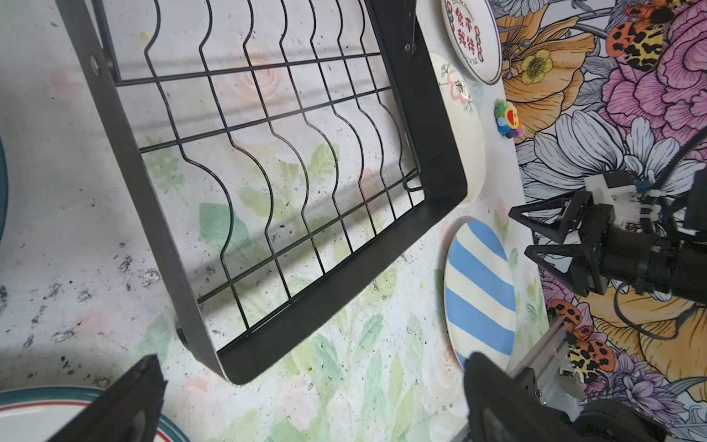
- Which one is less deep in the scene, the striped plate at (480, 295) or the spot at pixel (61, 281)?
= spot at pixel (61, 281)
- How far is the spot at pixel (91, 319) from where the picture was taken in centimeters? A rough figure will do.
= 16
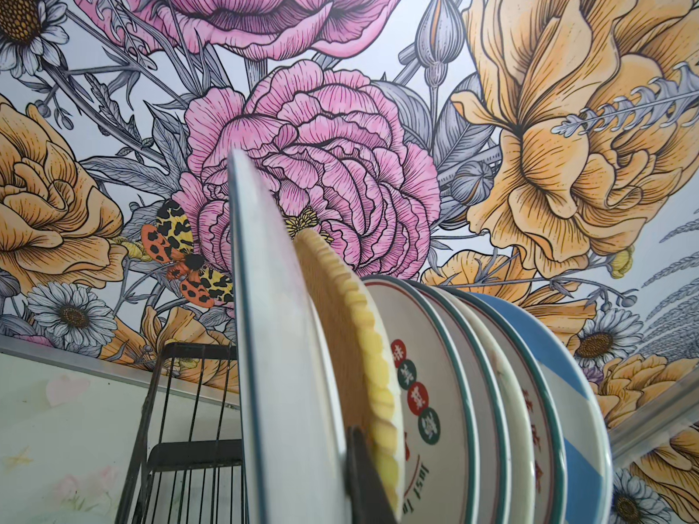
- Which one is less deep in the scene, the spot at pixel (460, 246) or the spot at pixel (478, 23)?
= spot at pixel (478, 23)
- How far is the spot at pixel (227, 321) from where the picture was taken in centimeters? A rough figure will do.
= 45
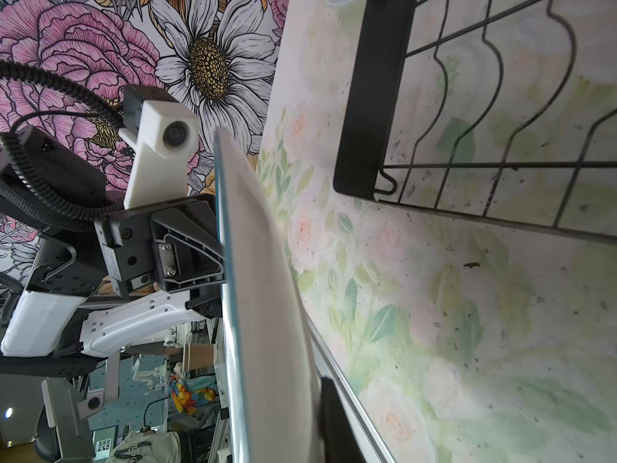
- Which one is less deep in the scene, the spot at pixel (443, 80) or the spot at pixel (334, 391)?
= spot at pixel (334, 391)
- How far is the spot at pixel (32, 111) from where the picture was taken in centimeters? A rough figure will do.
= 49
